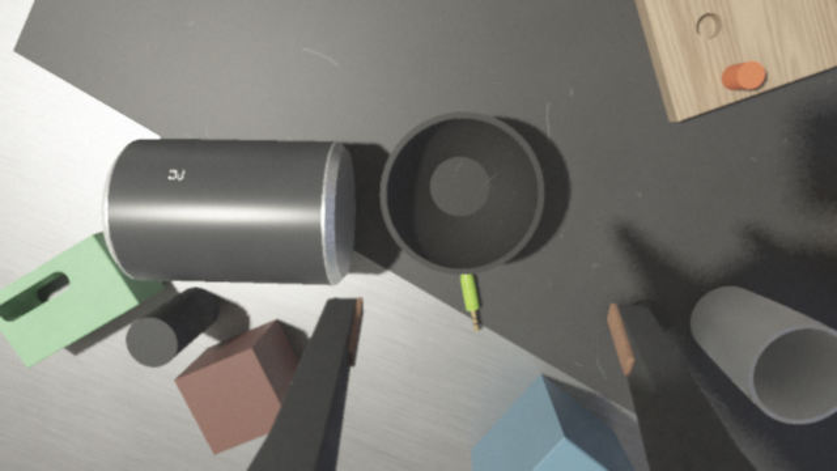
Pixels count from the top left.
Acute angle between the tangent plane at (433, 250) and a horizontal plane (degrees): 69°
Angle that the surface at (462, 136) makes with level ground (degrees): 57°
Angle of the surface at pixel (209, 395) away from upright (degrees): 90°
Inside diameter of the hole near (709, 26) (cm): 1.3cm
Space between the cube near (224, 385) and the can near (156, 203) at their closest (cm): 3.4cm
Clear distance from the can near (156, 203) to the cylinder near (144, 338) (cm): 1.5cm
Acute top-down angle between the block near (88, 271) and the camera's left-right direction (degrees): 30°
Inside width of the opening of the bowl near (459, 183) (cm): 7.6cm
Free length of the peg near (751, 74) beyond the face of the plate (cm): 1.7cm
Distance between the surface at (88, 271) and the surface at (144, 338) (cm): 5.6cm
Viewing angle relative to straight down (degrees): 11°
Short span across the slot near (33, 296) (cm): 1.2cm
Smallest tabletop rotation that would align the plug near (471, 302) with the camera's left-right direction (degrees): 79°
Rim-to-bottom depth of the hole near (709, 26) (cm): 0.8cm
